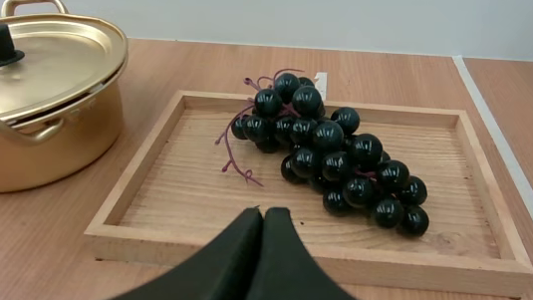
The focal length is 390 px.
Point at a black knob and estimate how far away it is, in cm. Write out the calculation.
Pixel: (2, 53)
Edge pixels: (6, 25), (6, 65)
Apparent span = 65 - 25 = 40 px
Physical span ≈ 2.8 cm
Depth = focal length * physical span / apparent span = 390 * 2.8 / 40 = 27.3 cm
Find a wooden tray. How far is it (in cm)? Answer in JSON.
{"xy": [172, 199], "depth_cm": 27.0}
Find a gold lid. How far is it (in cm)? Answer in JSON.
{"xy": [73, 52], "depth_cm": 30.5}
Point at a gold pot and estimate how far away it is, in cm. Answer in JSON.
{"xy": [55, 113], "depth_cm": 24.8}
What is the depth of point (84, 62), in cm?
29.5
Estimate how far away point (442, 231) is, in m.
0.255
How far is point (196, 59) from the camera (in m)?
0.454
